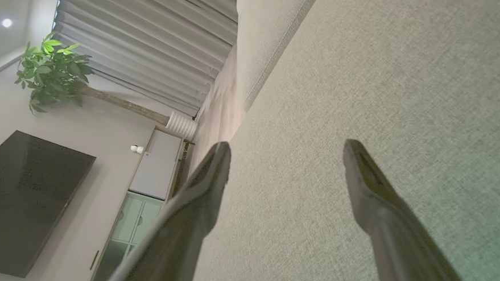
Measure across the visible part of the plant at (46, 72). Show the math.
Actual size ~ 74.9 cm
Edge pixels: (17, 77), (88, 65)
Size in pixels = sqrt((88 - 17)**2 + (77 - 65)**2) = 72 px
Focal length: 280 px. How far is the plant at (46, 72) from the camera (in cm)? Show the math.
Distance from the camera = focal length * actual size / size in pixels = 280 * 74.9 / 72 = 291.3 cm
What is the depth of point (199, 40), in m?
3.82
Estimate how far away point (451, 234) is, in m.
0.13
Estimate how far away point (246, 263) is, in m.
0.26
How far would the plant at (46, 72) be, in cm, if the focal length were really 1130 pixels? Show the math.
Distance from the camera = focal length * actual size / size in pixels = 1130 * 74.9 / 72 = 1175.5 cm
